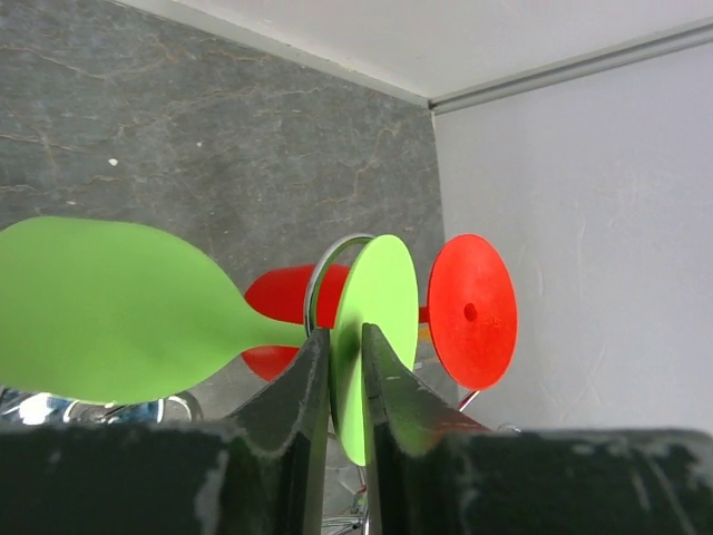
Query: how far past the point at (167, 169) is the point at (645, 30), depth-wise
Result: 23.3 centimeters
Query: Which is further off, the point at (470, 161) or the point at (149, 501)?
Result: the point at (470, 161)
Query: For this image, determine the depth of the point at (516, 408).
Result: 92.4 centimeters
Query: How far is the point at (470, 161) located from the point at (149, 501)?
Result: 96.6 centimeters
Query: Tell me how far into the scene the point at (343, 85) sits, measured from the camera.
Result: 70.9 centimeters
